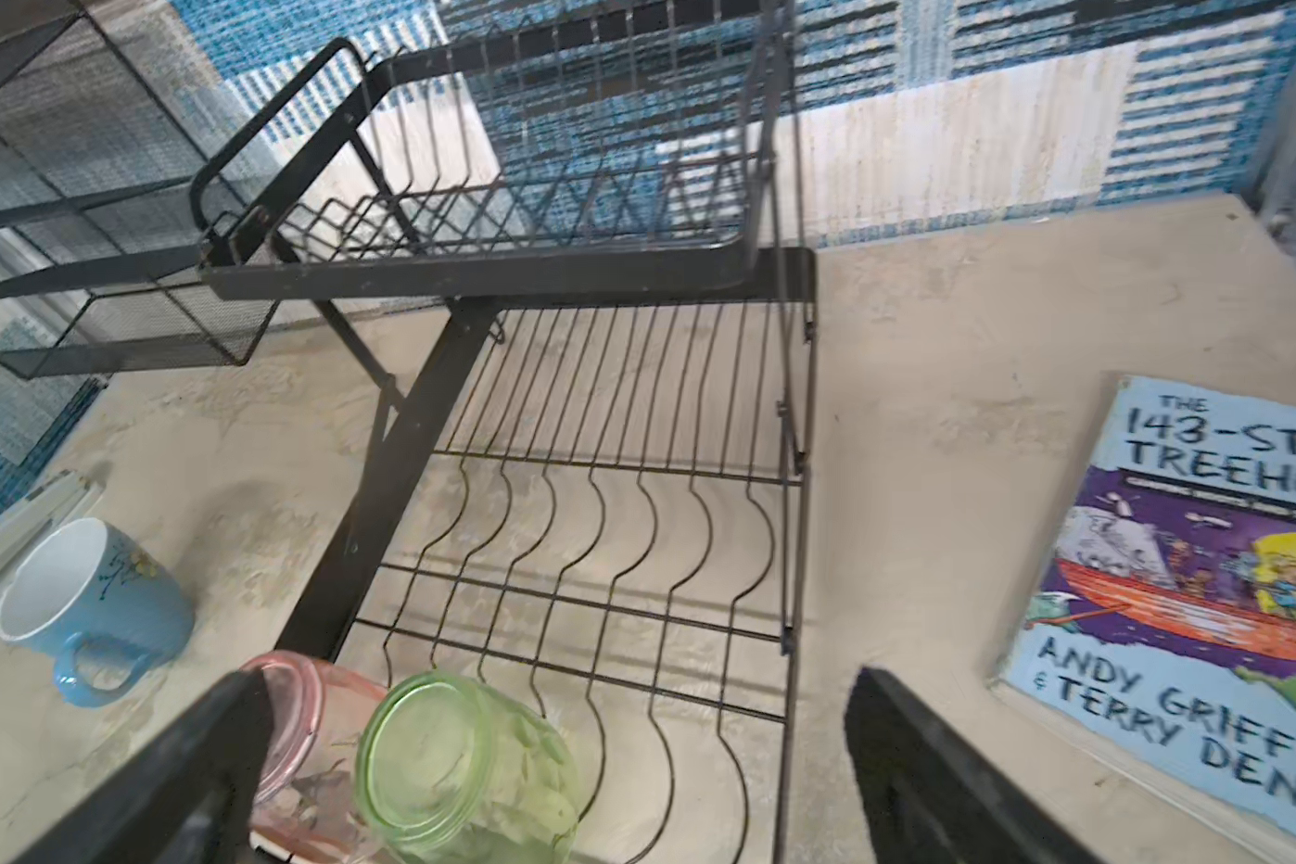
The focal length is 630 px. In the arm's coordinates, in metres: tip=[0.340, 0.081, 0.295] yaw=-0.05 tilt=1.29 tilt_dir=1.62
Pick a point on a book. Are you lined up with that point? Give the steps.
Book: pixel (1255, 628)
Going straight down, the gripper lands: below the image
Error right in the image ≈ 0.234 m
Error up in the image ≈ 0.090 m
Image right, in the arm's axes = (cos(yaw), sin(yaw)) = (cos(-0.05), sin(-0.05)) = (0.999, -0.050)
Image up, in the arm's axes = (-sin(yaw), cos(yaw)) = (0.050, 0.999)
Move = error right × image right + error up × image up = 0.234 × (0.999, -0.050) + 0.090 × (0.050, 0.999) = (0.238, 0.078) m
New position = tip + move = (0.340, 0.081) + (0.238, 0.078) = (0.578, 0.159) m
Distance to move = √(0.238² + 0.078²) = 0.250 m
Lined up (within 0.02 m)? 0.250 ≥ 0.02, so no
